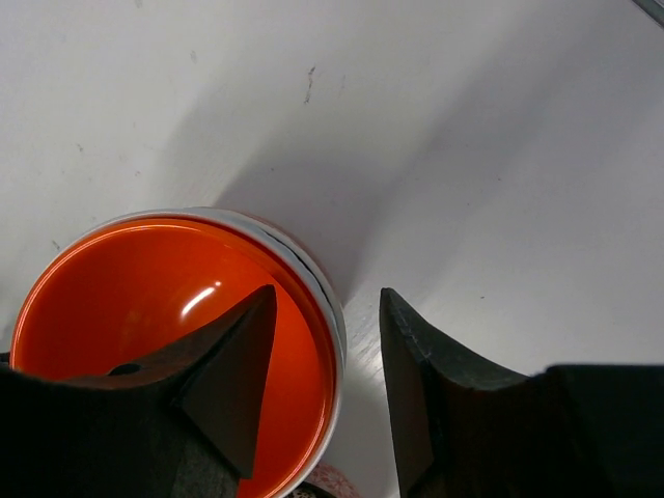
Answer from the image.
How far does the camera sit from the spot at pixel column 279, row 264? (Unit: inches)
5.3 inches
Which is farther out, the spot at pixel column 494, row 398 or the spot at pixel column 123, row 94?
the spot at pixel column 123, row 94
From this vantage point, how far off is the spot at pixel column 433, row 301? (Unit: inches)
8.7 inches
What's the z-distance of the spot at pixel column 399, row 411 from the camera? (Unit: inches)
3.8 inches
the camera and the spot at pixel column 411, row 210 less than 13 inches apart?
yep
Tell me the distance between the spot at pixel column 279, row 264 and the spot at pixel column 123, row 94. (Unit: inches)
6.3 inches
